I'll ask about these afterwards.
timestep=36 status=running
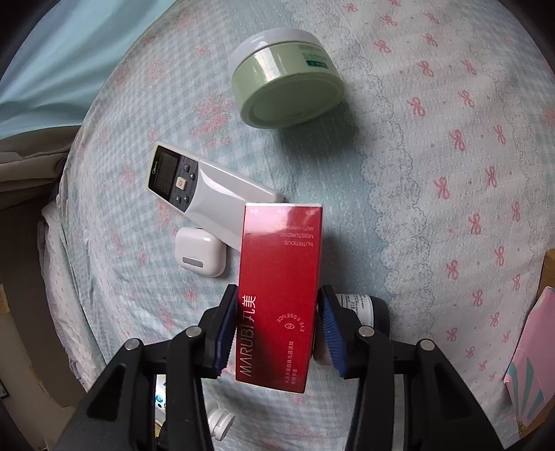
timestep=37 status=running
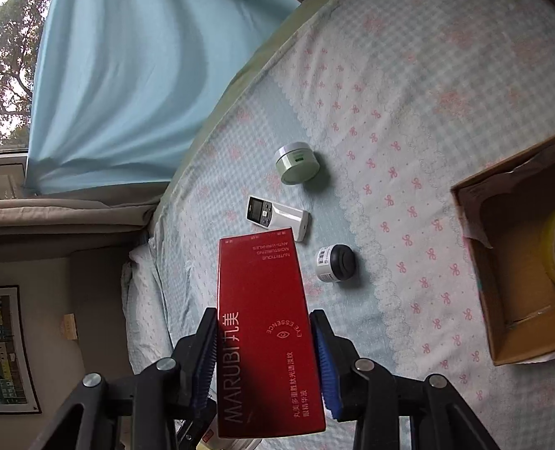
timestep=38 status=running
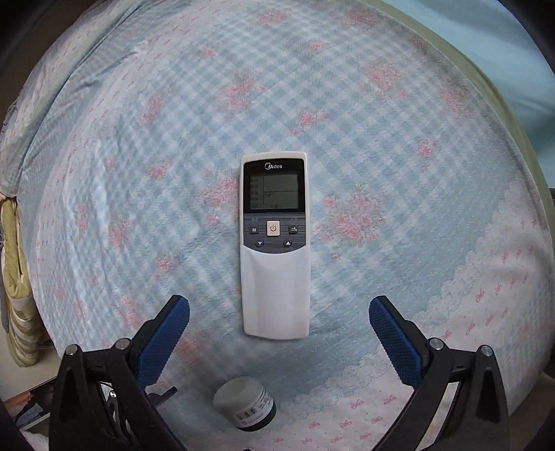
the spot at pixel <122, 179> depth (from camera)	20.5 centimeters
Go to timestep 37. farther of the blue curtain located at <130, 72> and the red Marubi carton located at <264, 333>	The blue curtain
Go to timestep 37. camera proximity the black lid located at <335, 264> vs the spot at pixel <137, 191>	The black lid located at <335, 264>
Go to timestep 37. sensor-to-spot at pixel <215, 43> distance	67.3 centimeters
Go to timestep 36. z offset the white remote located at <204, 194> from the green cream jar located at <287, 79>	8.4 centimeters
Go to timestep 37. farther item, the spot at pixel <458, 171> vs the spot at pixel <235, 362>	The spot at pixel <458, 171>
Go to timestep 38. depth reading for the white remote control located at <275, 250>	16.4 centimeters
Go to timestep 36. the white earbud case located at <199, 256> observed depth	18.6 centimeters
